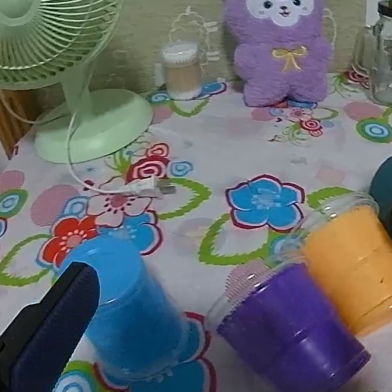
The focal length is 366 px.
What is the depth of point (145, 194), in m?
0.36
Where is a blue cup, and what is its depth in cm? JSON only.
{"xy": [131, 317], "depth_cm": 18.7}
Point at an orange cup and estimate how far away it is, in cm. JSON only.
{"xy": [354, 269], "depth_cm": 21.4}
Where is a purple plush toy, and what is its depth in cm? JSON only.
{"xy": [280, 32], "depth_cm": 45.2}
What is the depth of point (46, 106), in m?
0.54
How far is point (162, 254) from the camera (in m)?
0.30
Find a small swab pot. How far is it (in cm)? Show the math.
Pixel: (180, 71)
Edges: (179, 42), (184, 99)
Size in the image = sqrt((184 - 179)^2 + (99 - 42)^2) = 57 px
True size ≈ 8.6 cm
Depth = focal length * true size / size in the image = 366 * 8.6 / 57 = 55.2 cm
